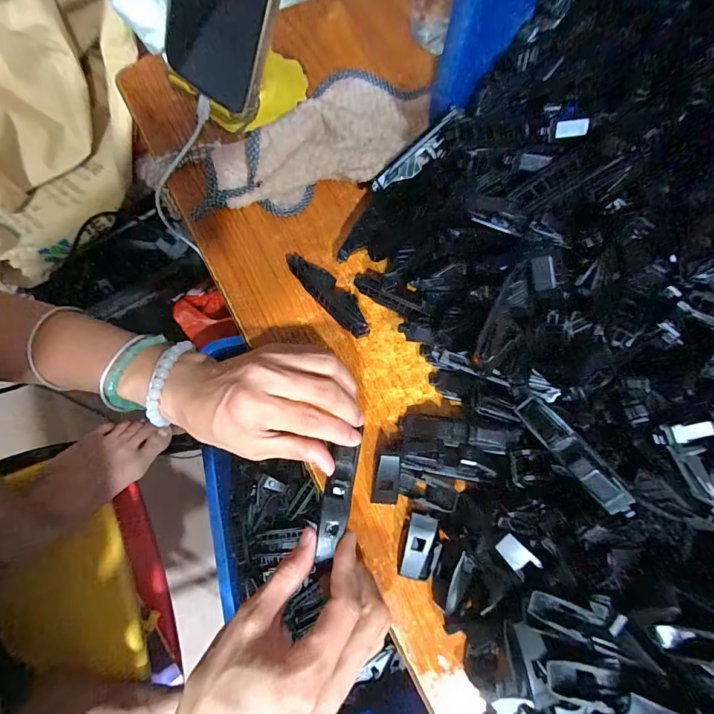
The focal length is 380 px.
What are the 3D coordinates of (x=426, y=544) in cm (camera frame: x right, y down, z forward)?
(4.5, 12.0, 24.3)

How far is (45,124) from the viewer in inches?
24.17

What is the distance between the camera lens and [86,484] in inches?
16.55

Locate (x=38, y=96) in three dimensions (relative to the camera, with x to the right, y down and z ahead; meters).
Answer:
(-0.500, -0.410, 0.596)

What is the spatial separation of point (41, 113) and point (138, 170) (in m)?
0.208

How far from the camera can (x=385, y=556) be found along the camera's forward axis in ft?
0.832

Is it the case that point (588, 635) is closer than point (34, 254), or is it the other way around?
point (588, 635)

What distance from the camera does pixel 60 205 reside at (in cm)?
60.3

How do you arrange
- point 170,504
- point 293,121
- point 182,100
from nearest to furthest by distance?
point 293,121
point 182,100
point 170,504

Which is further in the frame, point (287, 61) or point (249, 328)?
point (287, 61)

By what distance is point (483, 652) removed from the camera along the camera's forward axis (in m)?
0.235

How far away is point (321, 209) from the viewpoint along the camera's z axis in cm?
31.6

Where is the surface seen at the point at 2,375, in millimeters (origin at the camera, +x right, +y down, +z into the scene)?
(-247, 13, 263)

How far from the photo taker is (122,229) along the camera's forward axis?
24.63 inches

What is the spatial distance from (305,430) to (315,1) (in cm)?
41.3

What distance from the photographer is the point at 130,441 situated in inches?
17.68

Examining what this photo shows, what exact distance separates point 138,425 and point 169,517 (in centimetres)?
39.9

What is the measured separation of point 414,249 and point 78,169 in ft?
2.174

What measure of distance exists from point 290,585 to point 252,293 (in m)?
0.201

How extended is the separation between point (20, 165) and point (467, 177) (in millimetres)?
712

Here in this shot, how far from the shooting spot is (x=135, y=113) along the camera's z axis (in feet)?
1.126

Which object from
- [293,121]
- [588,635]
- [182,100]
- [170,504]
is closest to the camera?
[588,635]

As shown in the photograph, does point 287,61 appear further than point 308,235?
Yes
